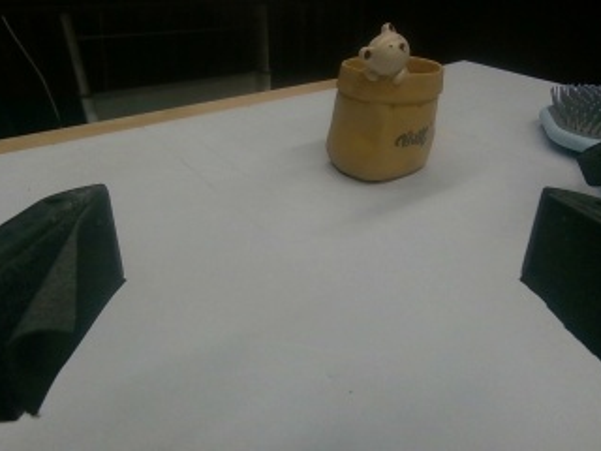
If I'm looking through this camera, how far away is the hairbrush at (x=598, y=115)? Give it in centimetres. Return JSON.
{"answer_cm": 34.7}
If I'm looking through this camera, how far away is point (x=153, y=200)? Give it in centimetres. Return JSON.
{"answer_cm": 28.6}
If I'm looking through this camera, how far away is the pouch at (x=384, y=117)? Give it in centimetres. Return JSON.
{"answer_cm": 28.2}
If I'm looking through this camera, how far away is point (x=485, y=173)? Give it in centimetres. Return JSON.
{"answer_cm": 32.6}
If I'm looking through this camera, how far away is point (x=320, y=160)? Give it in centimetres. Return JSON.
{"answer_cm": 34.4}
